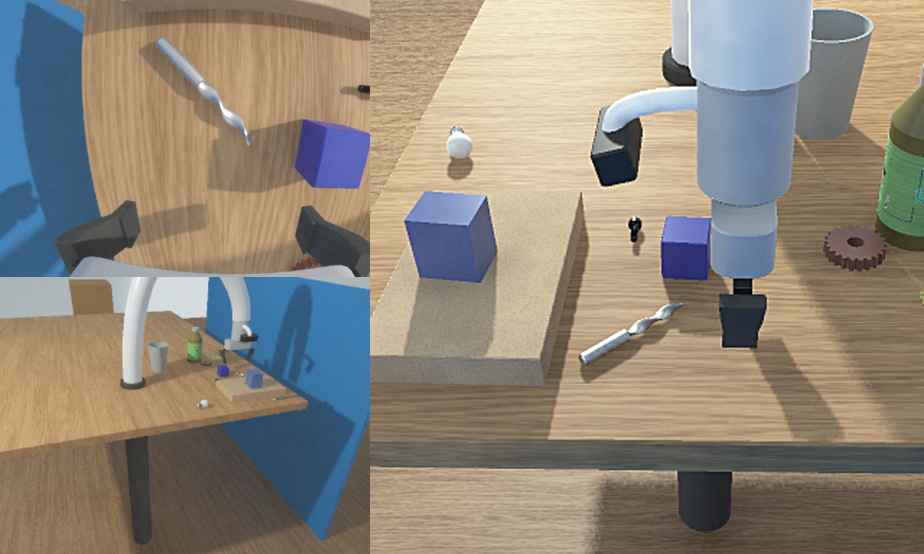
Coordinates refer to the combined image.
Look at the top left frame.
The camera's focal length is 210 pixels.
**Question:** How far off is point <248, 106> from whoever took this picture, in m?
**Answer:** Maybe 0.134 m.

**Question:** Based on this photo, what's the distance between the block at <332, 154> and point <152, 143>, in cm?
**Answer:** About 11.6 cm, straight-line.

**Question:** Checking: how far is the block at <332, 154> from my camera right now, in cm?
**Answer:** Estimated at 9.6 cm.

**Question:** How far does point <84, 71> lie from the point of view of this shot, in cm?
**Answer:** 14.7 cm, roughly.

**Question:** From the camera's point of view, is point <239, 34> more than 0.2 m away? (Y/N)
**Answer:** N

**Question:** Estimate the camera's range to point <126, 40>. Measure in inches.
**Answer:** It's about 5.4 in away.

